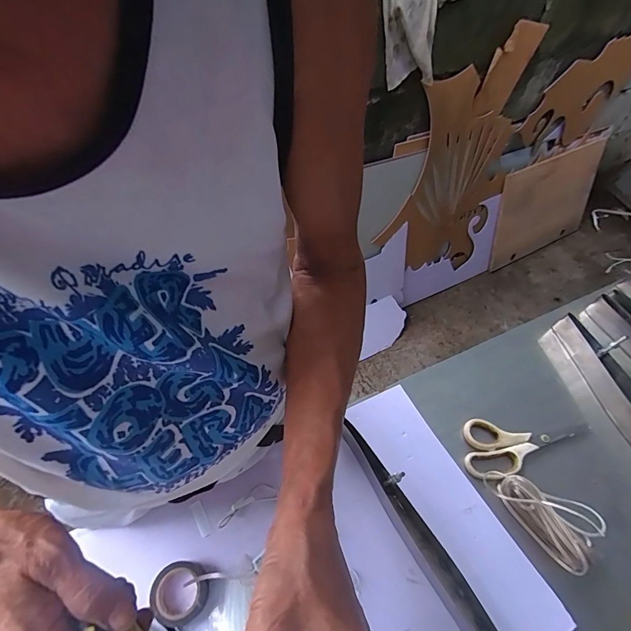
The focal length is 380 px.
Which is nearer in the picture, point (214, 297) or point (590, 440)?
point (214, 297)

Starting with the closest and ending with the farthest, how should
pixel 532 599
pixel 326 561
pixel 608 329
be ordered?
pixel 326 561
pixel 532 599
pixel 608 329

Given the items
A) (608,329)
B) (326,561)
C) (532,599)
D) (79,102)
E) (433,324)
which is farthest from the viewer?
(433,324)

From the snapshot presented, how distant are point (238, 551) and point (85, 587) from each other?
23.3 centimetres

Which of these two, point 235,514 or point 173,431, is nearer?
point 173,431

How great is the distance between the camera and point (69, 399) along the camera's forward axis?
0.743 ft

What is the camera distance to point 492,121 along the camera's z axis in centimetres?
131.3

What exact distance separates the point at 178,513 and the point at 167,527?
18 mm

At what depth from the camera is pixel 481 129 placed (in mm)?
1315

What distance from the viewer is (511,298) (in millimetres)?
1732

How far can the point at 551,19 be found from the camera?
115.1 cm

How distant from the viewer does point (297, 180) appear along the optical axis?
0.913 feet

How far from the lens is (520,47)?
3.735 feet

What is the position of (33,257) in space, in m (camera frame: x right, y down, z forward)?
(-0.134, -0.027, 0.181)

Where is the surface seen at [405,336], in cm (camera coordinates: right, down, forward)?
(36.0, 8.6, 154.1)

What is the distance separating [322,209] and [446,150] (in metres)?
1.15

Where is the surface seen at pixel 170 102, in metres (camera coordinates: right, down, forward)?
(-0.065, -0.095, 0.173)

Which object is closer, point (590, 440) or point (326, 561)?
point (326, 561)

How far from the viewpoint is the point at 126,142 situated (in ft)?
0.56

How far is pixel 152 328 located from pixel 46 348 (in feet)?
0.18

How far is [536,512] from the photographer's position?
447 millimetres

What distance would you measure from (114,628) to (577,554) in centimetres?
45.4

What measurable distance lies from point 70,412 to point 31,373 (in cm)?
3.6
